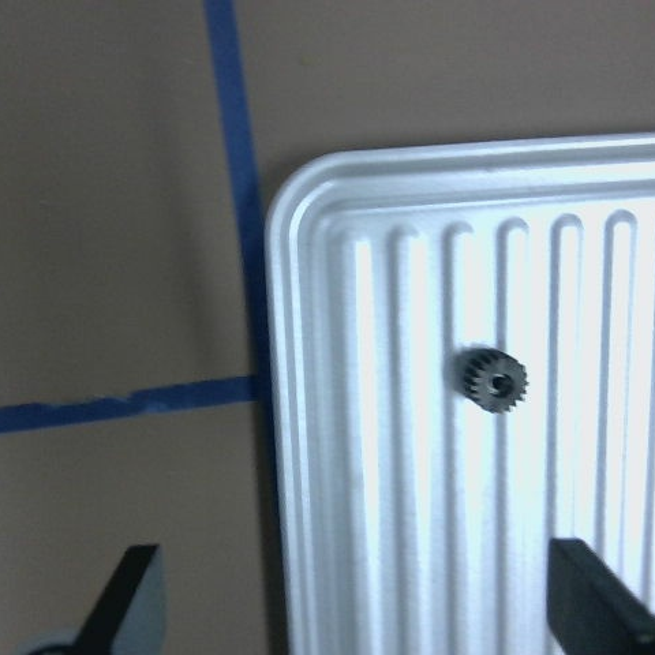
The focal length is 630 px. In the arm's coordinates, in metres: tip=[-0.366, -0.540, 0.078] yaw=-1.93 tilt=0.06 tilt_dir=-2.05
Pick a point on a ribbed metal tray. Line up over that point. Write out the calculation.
Ribbed metal tray: pixel (576, 255)
Where the gripper would land: (326, 463)
Offset right in the picture ≈ 0.093 m
Offset up in the picture ≈ 0.076 m
Picture right, in the arm's axes = (cos(yaw), sin(yaw)) = (cos(-1.93), sin(-1.93)) = (-0.352, -0.936)
Picture up, in the arm's axes = (-sin(yaw), cos(yaw)) = (0.936, -0.352)
Move = offset right · picture right + offset up · picture up = 0.093 · (-0.352, -0.936) + 0.076 · (0.936, -0.352) = (0.038, -0.114) m
Target = tip + move = (-0.366, -0.540) + (0.038, -0.114) = (-0.328, -0.654) m
Length of the move = √(0.038² + (-0.114)²) = 0.120 m
Lined up already (within 0.02 m)? 0.120 ≥ 0.02, so no
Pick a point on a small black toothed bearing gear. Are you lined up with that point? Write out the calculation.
Small black toothed bearing gear: pixel (494, 375)
Where the gripper would land: (326, 463)
Offset right in the picture ≈ 0.060 m
Offset up in the picture ≈ 0.034 m
Picture right, in the arm's axes = (cos(yaw), sin(yaw)) = (cos(-1.93), sin(-1.93)) = (-0.352, -0.936)
Picture up, in the arm's axes = (-sin(yaw), cos(yaw)) = (0.936, -0.352)
Move = offset right · picture right + offset up · picture up = 0.060 · (-0.352, -0.936) + 0.034 · (0.936, -0.352) = (0.011, -0.068) m
Target = tip + move = (-0.366, -0.540) + (0.011, -0.068) = (-0.355, -0.608) m
Length of the move = √(0.011² + (-0.068)²) = 0.069 m
Lined up (within 0.02 m)? 0.069 ≥ 0.02, so no
